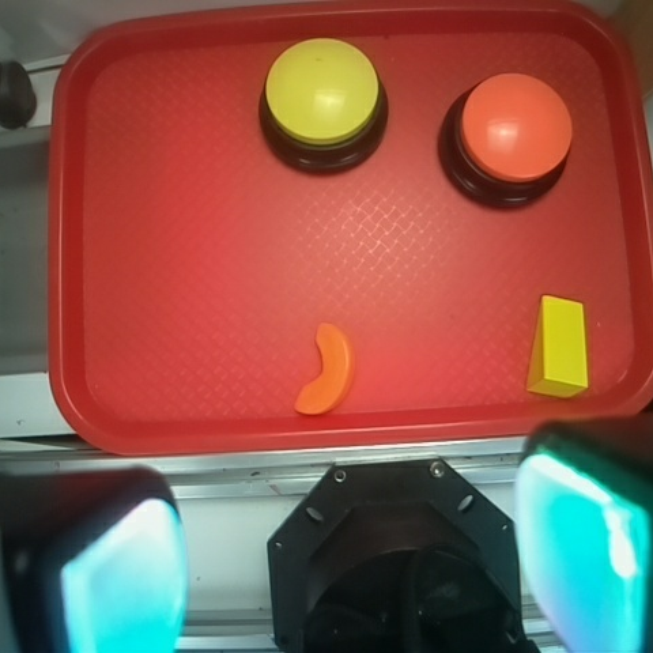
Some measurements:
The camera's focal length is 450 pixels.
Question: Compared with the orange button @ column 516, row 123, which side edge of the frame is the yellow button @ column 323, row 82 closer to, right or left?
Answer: Left.

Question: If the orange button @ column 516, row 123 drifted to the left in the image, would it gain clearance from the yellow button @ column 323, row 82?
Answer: No.

